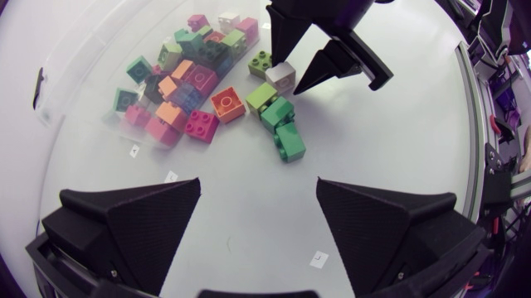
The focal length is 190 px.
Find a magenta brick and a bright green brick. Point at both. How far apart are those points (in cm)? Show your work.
Magenta brick: at (202, 124), depth ≈ 21.4 cm
Bright green brick: at (262, 96), depth ≈ 20.0 cm
Difference across the image ≈ 7.6 cm
Depth difference = 21.4 - 20.0 = 1.4 cm
Total distance = √(difference across the image² + depth difference²) = √(7.6² + 1.4²) = 7.7 cm
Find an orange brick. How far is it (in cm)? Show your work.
Location: (229, 108)
Opposite edges: (215, 111), (239, 99)
Size in pixels = √((239 - 215)² + (111 - 99)²) = 27 px
Real size ≈ 3.2 cm
Distance = focal length × real size / size in pixels = 190 × 3.2 / 27 = 22.5 cm
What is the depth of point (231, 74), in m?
0.256
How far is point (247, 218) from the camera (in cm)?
18.8
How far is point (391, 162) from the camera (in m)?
0.183
